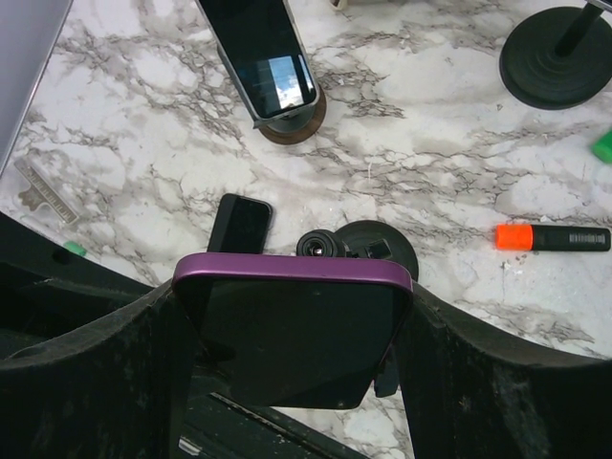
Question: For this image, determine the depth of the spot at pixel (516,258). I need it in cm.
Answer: It's roughly 39.7 centimeters from the lens.

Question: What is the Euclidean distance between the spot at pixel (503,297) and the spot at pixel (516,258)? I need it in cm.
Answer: Best guess: 4.4 centimeters.

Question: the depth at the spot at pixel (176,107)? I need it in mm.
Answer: About 515 millimeters.

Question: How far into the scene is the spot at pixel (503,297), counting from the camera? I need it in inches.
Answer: Estimated at 15.6 inches.

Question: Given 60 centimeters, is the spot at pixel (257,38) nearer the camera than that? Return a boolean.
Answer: true

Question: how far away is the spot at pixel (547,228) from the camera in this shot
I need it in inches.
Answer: I'd estimate 15.0 inches.

